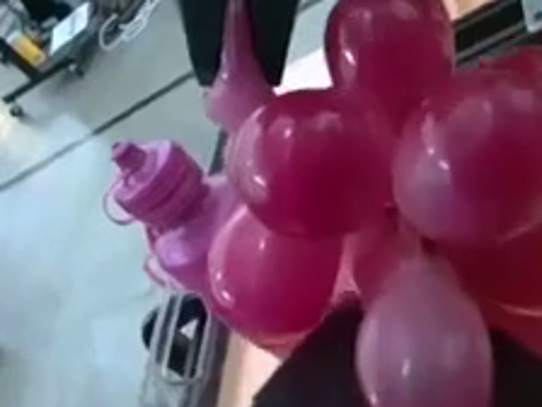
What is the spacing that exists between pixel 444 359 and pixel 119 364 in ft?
7.966

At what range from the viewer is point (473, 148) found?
95 millimetres

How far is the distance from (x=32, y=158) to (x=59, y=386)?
72.14 inches

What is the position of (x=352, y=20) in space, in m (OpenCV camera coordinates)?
(0.012, -0.027, 0.113)

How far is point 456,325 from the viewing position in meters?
0.082

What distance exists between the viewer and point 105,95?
401.0 centimetres

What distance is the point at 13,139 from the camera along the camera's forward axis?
14.888ft

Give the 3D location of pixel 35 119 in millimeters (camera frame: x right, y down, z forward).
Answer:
(-1314, -472, 4516)

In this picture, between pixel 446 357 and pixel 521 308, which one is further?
pixel 521 308

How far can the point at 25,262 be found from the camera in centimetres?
336.4

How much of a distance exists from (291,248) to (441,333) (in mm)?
40

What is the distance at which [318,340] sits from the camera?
9.0 cm

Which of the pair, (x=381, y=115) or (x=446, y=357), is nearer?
(x=446, y=357)

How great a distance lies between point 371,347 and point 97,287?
280.9cm

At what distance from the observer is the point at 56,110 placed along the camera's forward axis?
171.47 inches

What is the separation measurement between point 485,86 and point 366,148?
0.71 inches

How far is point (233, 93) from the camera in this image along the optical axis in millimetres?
107

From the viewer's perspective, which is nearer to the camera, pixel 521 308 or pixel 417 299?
pixel 417 299

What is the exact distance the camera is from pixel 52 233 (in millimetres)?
3382

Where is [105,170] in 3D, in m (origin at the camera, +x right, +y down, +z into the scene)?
(-0.707, -0.143, 3.458)

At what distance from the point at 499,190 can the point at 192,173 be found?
357 mm
